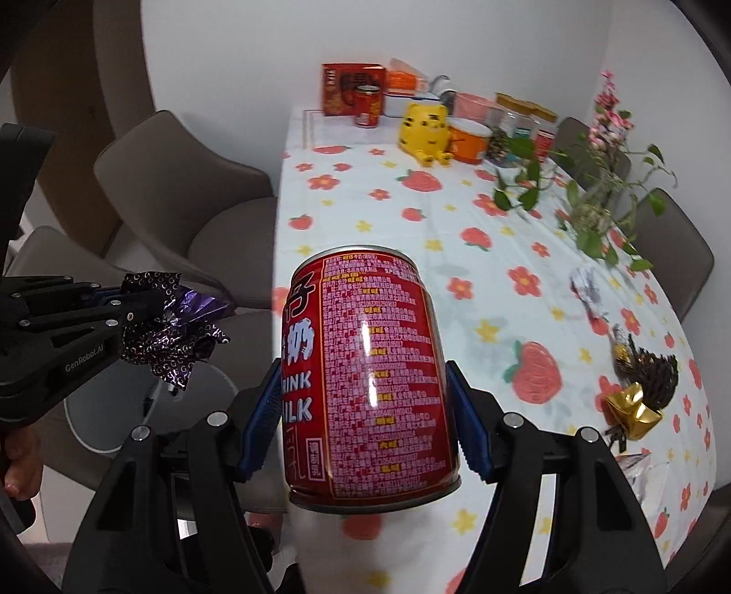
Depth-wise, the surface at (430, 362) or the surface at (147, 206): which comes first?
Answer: The surface at (430, 362).
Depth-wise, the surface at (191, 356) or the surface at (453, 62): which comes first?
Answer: The surface at (191, 356).
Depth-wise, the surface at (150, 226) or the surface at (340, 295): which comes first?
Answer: The surface at (340, 295).
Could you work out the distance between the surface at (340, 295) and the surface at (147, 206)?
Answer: 75.4 centimetres
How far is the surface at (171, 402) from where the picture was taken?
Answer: It's 25.5 centimetres away.
